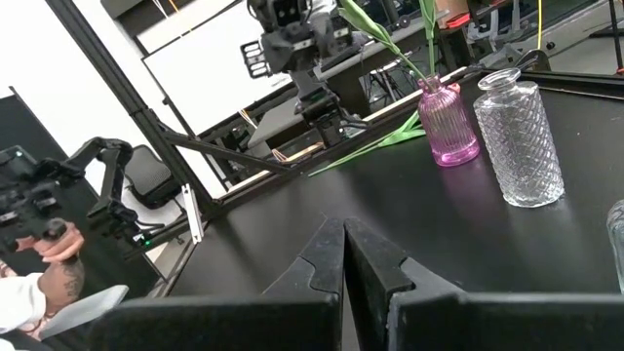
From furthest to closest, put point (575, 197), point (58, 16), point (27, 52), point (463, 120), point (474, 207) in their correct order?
1. point (27, 52)
2. point (58, 16)
3. point (463, 120)
4. point (474, 207)
5. point (575, 197)

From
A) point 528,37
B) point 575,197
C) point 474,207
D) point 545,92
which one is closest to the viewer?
point 575,197

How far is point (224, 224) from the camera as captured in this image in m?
0.727

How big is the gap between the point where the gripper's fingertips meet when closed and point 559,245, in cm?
25.7

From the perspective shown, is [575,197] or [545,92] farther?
[545,92]

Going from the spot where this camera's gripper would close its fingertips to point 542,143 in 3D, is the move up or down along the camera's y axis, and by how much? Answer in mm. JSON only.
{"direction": "up", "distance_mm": 46}

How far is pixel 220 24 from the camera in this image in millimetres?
3197

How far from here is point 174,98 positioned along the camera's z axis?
3.379m

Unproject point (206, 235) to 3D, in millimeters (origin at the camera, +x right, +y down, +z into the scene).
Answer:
(-256, 137, 721)

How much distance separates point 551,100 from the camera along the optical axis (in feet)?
1.582

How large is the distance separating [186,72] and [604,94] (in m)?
3.516

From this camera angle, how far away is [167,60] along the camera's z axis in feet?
10.726

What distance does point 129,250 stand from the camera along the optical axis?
2.751ft

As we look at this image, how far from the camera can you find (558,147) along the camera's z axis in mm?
380

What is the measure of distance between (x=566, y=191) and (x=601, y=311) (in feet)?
1.165

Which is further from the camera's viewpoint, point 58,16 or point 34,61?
point 34,61

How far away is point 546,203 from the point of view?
0.969 feet

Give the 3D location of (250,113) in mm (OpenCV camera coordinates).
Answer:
(-739, -668, 3431)

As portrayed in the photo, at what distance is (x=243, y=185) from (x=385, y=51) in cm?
62.7

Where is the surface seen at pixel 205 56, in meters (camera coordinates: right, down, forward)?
(-1.173, -1.235, 3.268)

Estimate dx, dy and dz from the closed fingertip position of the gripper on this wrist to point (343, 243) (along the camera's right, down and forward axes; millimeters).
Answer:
(-4, 0, -25)

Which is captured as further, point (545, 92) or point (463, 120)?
point (545, 92)

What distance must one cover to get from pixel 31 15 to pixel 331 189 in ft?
10.139

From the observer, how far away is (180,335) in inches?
1.39

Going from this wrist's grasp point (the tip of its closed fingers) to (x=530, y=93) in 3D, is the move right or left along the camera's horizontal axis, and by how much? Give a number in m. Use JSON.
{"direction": "right", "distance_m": 0.168}

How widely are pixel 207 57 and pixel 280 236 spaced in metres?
3.230

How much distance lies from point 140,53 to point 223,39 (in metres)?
0.911
